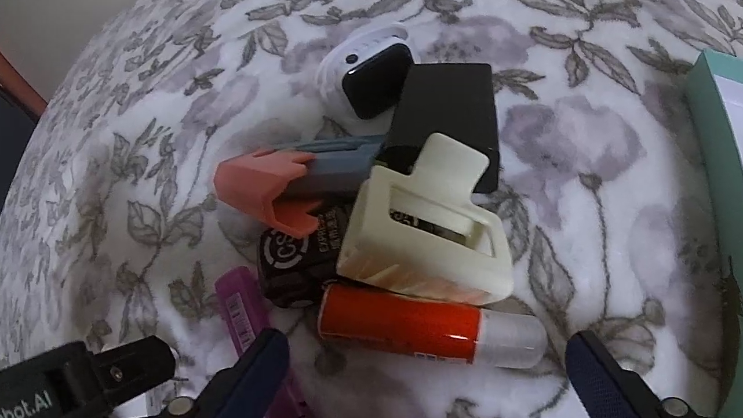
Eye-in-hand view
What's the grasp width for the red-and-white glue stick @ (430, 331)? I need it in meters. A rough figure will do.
about 0.02 meters
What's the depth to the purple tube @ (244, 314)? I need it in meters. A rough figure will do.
about 0.13 meters
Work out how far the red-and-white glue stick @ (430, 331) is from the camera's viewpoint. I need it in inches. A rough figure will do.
about 4 inches
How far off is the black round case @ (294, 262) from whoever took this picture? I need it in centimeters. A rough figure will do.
about 12 centimeters
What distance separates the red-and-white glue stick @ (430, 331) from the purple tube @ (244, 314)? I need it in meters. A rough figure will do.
about 0.08 meters
